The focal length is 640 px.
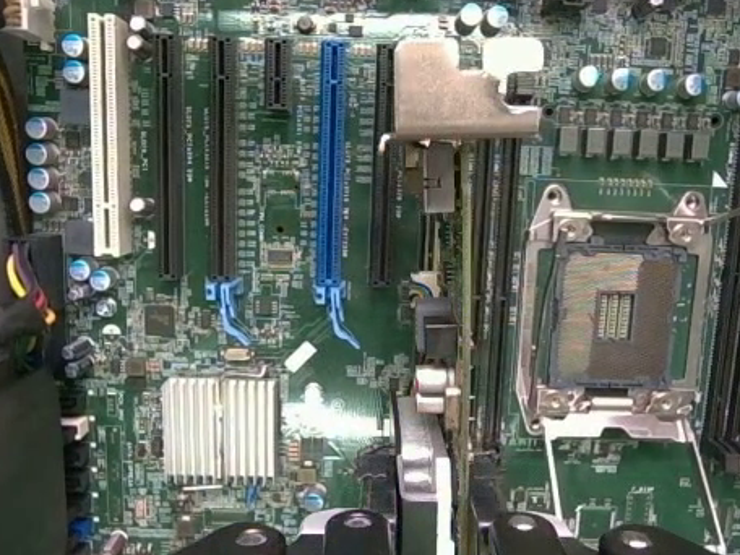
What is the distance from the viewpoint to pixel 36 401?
0.221 m

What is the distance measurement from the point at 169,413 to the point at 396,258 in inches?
4.24

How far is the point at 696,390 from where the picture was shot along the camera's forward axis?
0.262m

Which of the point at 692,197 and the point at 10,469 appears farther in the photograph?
the point at 692,197

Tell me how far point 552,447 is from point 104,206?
0.201 m

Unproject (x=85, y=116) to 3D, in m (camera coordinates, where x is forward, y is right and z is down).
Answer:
(0.237, -0.105, -0.060)

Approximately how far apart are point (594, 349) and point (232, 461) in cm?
15.2

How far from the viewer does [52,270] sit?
9.43 inches

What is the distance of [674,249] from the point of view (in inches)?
9.84

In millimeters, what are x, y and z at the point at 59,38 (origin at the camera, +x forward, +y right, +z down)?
(238, -115, -89)

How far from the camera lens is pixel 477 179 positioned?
0.246 m

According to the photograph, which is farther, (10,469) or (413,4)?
(413,4)

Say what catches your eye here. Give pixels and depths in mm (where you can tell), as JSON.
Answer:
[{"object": "motherboard", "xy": [244, 210], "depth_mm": 249}, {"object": "gpu", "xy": [442, 291]}]

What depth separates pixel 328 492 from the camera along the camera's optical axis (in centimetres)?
26.7

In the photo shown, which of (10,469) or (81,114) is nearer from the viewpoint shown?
(10,469)

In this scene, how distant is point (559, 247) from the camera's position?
25.0cm

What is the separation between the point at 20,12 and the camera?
21.5 centimetres

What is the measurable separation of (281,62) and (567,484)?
206 mm
